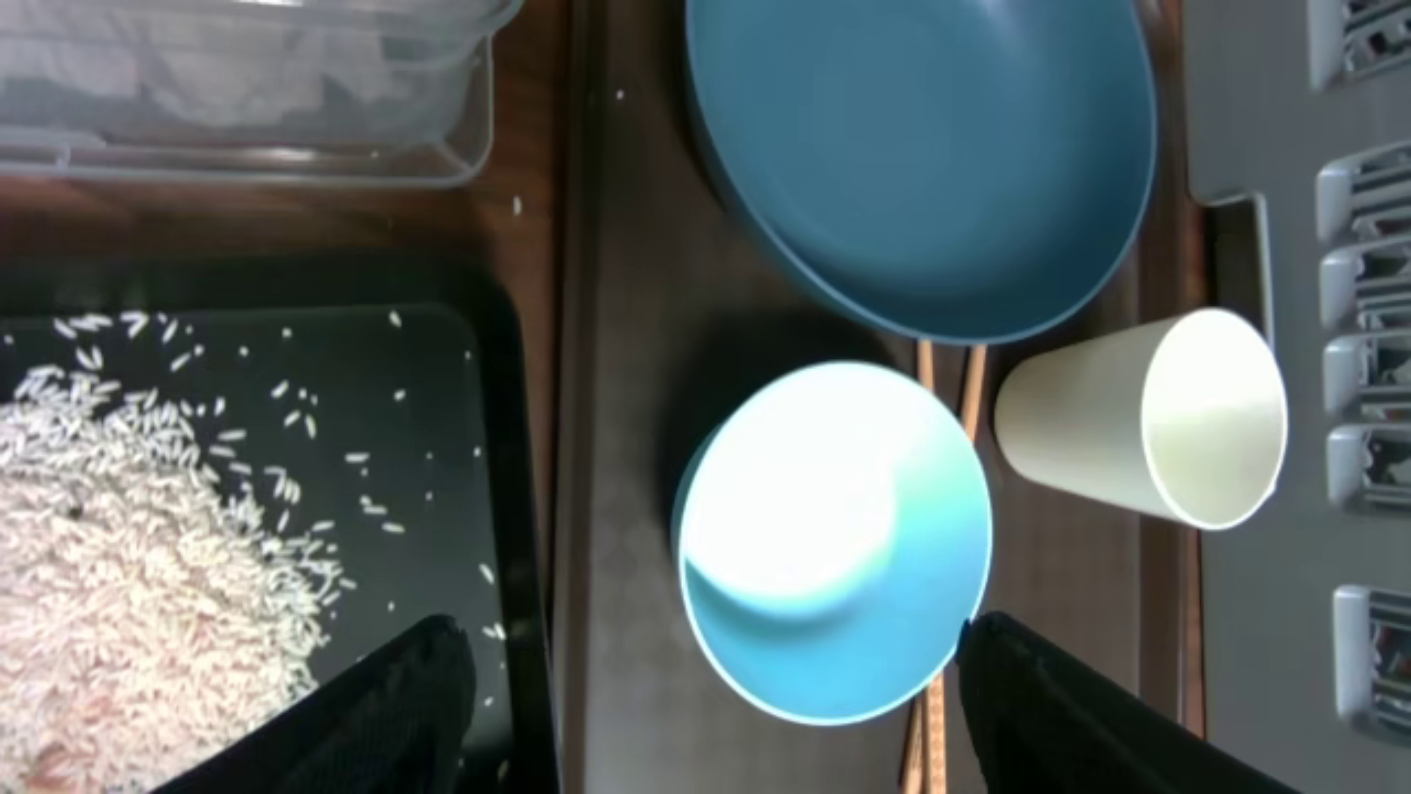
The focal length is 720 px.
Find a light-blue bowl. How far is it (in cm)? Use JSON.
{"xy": [830, 528], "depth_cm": 28.6}
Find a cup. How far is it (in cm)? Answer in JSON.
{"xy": [1143, 411], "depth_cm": 23.7}
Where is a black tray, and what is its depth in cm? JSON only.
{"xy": [444, 440], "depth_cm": 23.8}
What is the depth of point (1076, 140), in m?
0.30
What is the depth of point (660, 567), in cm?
26.3
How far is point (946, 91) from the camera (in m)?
0.31
